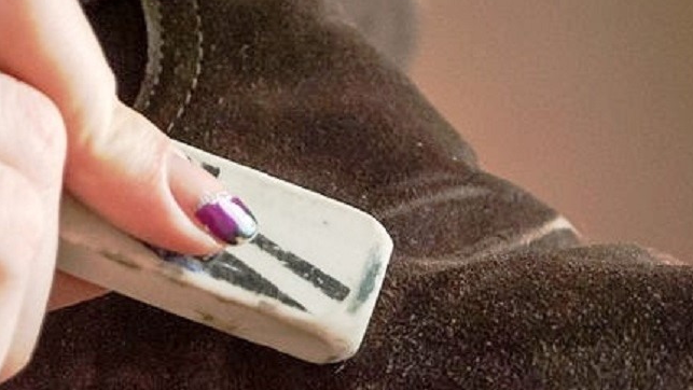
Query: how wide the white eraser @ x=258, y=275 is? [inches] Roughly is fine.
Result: 1 inch
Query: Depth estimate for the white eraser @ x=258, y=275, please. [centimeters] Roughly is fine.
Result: 32 centimeters
